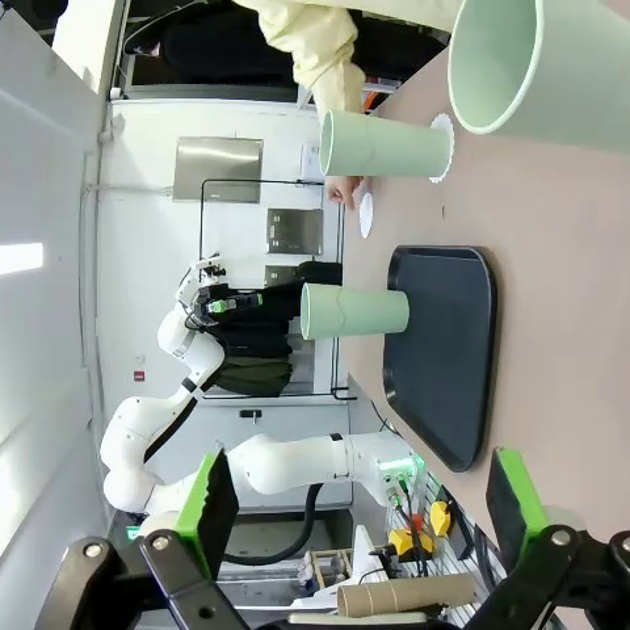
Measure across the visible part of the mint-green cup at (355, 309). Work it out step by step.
Physical size ≈ 6.9 cm
Edge pixels: (355, 289), (355, 335)
Size in pixels = 335 − 289 = 46 px
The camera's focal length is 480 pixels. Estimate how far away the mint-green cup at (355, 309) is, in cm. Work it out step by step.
Depth = focal length × physical size ÷ size in pixels = 480 × 6.9 ÷ 46 = 72.0 cm
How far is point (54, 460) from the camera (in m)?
3.00
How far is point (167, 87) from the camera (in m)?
3.75
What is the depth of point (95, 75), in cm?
306.7
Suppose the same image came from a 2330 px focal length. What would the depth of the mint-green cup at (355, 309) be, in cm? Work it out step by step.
Depth = focal length × physical size ÷ size in pixels = 2330 × 6.9 ÷ 46 = 349.5 cm
